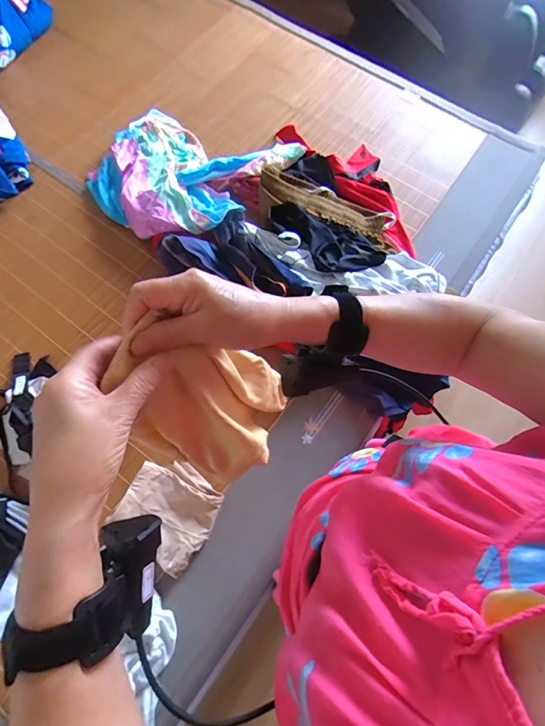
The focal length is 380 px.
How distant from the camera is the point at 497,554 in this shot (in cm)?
19.9

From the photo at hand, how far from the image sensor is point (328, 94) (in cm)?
125.0

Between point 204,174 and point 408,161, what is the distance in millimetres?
592

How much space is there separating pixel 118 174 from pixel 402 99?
0.902 meters

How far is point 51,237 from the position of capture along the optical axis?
974 mm

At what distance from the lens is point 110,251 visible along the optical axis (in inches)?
37.92

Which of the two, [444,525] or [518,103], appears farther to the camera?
[518,103]

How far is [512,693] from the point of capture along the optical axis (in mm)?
151

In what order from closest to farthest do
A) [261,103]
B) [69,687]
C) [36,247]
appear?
1. [69,687]
2. [36,247]
3. [261,103]

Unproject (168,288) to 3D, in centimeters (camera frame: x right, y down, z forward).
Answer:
(-7.1, -5.1, 25.9)

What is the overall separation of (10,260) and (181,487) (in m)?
0.724

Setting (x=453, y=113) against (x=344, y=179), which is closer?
(x=344, y=179)

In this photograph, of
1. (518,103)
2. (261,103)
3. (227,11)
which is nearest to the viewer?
(261,103)

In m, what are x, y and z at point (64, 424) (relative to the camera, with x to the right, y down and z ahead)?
(-0.123, 0.036, 0.225)

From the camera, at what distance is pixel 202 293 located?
0.260 metres

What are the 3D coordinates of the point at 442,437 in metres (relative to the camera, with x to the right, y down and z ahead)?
(0.184, 0.081, 0.410)

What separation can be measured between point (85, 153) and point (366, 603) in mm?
1319

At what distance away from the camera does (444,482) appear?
0.819 feet

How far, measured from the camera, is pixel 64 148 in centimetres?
112.2

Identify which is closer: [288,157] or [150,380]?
[150,380]

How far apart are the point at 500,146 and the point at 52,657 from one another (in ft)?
4.742

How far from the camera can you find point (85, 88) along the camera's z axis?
134.5 centimetres

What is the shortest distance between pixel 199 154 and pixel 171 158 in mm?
113
